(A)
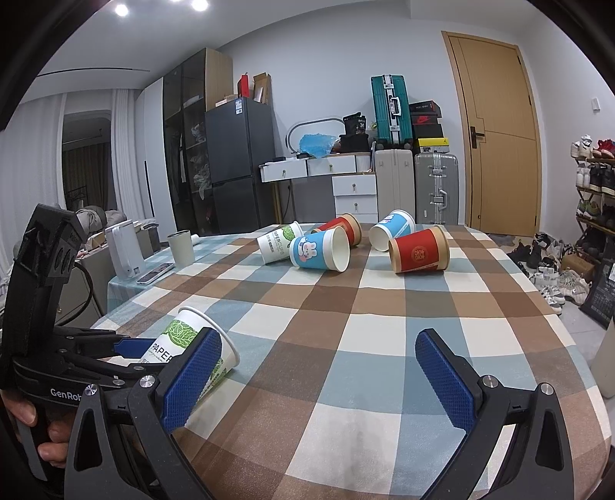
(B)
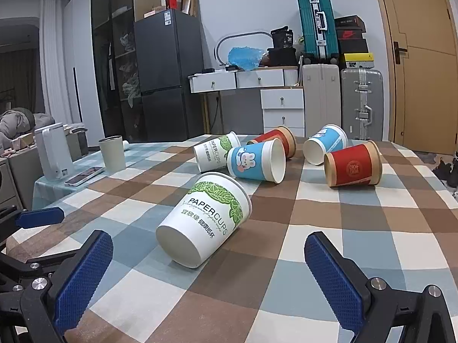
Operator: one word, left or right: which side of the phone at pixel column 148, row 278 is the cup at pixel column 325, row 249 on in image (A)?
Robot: Right.
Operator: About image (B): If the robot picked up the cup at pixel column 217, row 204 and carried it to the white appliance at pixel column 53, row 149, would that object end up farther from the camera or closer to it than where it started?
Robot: Farther.
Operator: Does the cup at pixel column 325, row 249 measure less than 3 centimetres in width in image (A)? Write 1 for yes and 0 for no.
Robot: 0
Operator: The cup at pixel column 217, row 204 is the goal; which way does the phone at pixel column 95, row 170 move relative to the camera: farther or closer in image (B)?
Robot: Closer.
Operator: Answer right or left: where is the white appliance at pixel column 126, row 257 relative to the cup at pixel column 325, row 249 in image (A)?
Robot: Left.
